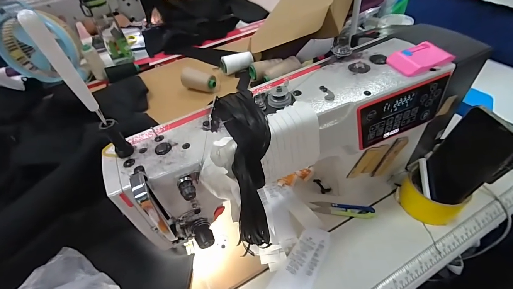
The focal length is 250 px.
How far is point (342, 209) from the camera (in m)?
0.427
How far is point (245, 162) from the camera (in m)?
0.261
